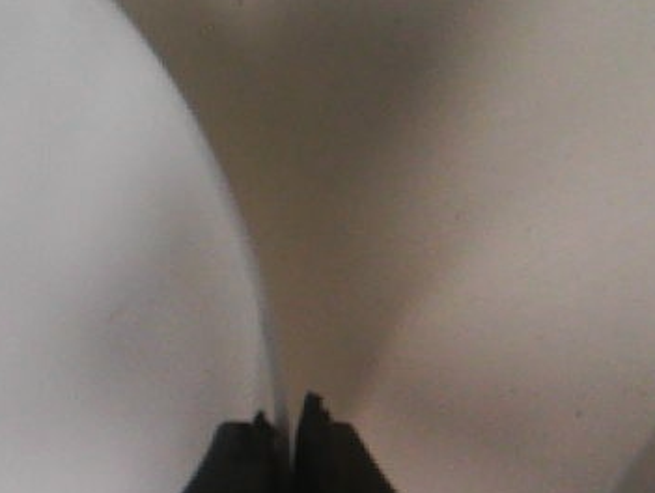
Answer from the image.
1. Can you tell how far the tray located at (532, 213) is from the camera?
144 millimetres
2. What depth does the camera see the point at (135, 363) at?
154 millimetres
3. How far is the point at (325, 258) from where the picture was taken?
149 millimetres
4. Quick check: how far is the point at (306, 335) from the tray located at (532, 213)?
41 millimetres
